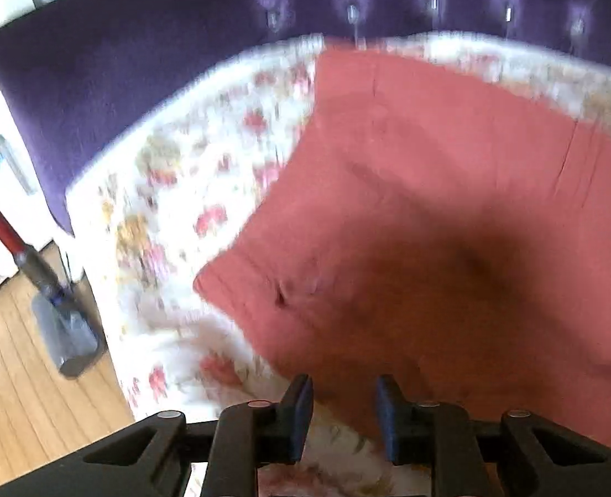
depth from camera for the floral sheet seen at column 195, row 187
Answer in cm. No need to be exact. Just the number.

28

Tell me the distance from the camera to point column 421, row 34. Answer in cm. No need to be exact. Just the number.

49

So how far away from us is point column 189, row 189 in this picture in cm? No need to be exact. Just the number.

28

